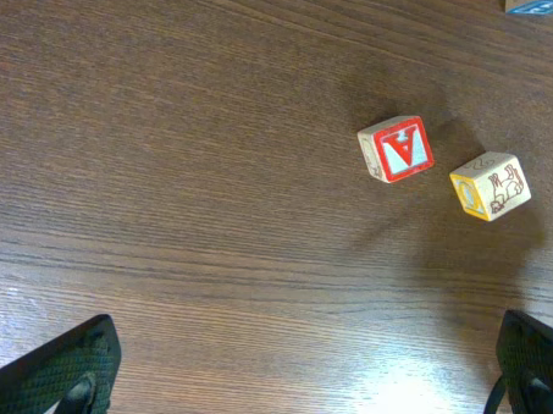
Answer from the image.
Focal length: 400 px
Input: Vertical misalignment, gripper frame, to the blue-sided block near (545, 6): how much and which way (mm)?
Output: Up by 70 millimetres
Input: What's the along-axis gap between the gripper tips and the blue-sided block near (545, 6) (mm)?
Output: Roughly 189 millimetres
Input: Please estimate how far the pale tan block near (490, 181) lies ahead of the gripper tips along its pointing axis. Report lengths in mm.
Output: Roughly 143 millimetres
Input: Looking at the image, how far left or right of the fingertips is the pale tan block near (490, 181) (mm)?
Output: Right by 106 millimetres
Input: Sideways, where's the blue-sided block near (545, 6) compared to the fingertips (mm)?
Output: Right by 139 millimetres
